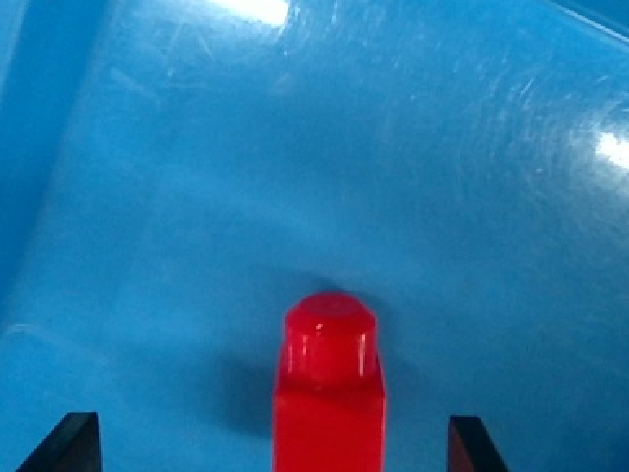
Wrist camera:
Q1. Ranking the point at (4, 414) and the point at (362, 357) by distance from the camera, which comes out farther?
[A] the point at (4, 414) [B] the point at (362, 357)
A1. A

Q2. Determine whether the blue tray at (439, 64) is positioned at a distance of less than 10 cm from the camera.
[A] No [B] Yes
A2. A

Q3. closer one? the point at (227, 404) / the small red block at (331, 406)
[A] the point at (227, 404) [B] the small red block at (331, 406)
A3. B

Q4. Can you tell how far the point at (377, 183) is from the camera?
[A] 35.8 cm [B] 18.4 cm
A4. B

Q5. Estimate the real-world distance between the small red block at (331, 406) and the blue tray at (439, 64).
[A] 4.6 cm [B] 9.8 cm
A5. B

